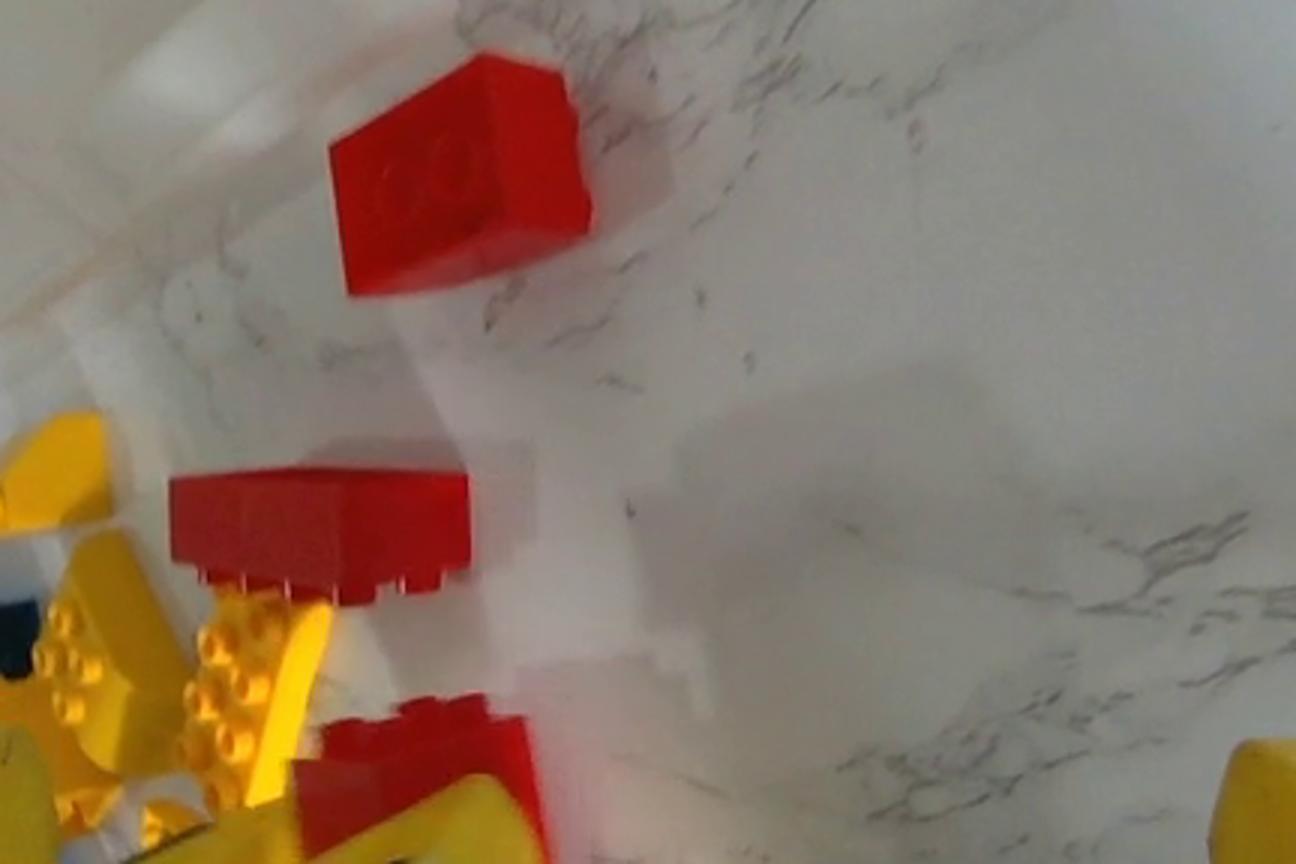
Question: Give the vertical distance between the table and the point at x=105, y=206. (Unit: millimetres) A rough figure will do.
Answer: 36 millimetres

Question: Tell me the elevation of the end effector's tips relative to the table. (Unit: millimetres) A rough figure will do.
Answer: 88 millimetres

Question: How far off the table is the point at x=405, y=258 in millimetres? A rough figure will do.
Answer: 23 millimetres

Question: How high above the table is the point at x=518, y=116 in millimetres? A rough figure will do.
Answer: 19 millimetres

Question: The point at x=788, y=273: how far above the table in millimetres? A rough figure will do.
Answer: 0 millimetres

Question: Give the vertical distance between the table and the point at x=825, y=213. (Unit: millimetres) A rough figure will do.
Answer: 0 millimetres

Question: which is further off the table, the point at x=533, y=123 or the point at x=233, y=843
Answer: the point at x=233, y=843

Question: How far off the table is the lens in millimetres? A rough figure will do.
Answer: 159 millimetres

